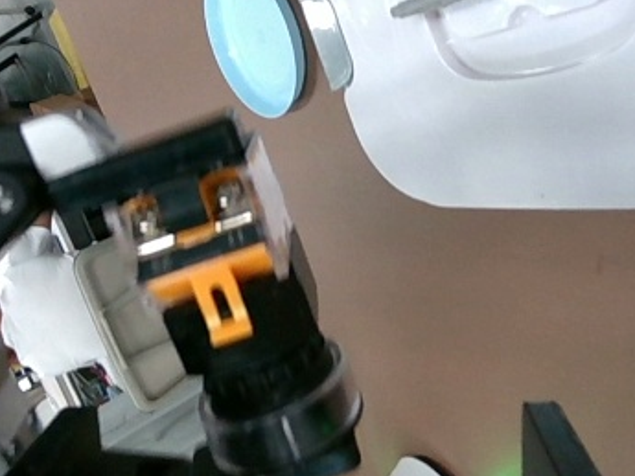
TCP lateral offset to the switch at (221, 302) ... 1.5 centimetres to the left
the switch at (221, 302) above/below tool axis (wrist cam) ... 3.6 centimetres up
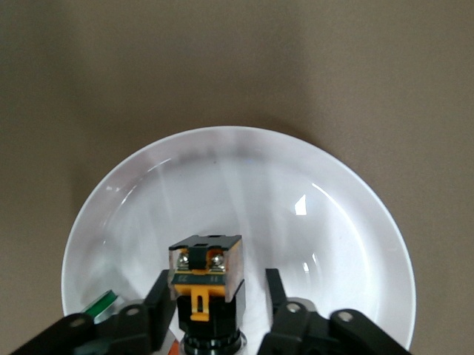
TCP lateral offset to the orange switch at (207, 277) ... 0.4 centimetres to the left
the orange switch at (207, 277) above/below tool axis (wrist cam) ... 1.9 centimetres up
